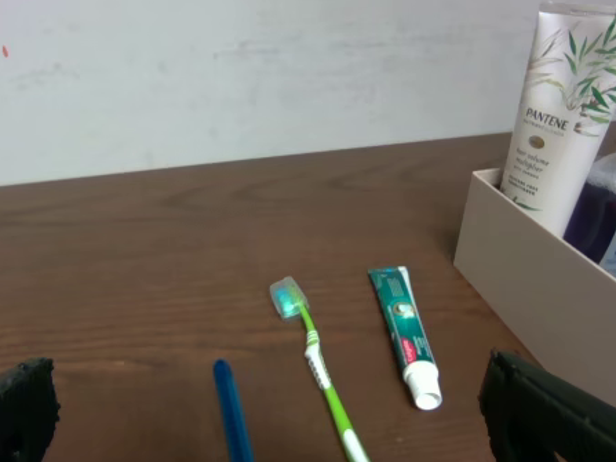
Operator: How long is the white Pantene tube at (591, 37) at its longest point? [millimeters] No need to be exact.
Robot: I'd guess 128 millimeters.
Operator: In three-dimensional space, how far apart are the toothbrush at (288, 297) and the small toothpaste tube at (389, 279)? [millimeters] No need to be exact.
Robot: ~84 millimeters
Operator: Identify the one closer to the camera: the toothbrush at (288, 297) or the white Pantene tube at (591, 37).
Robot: the white Pantene tube
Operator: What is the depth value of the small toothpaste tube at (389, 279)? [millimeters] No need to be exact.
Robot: About 367 millimeters from the camera.
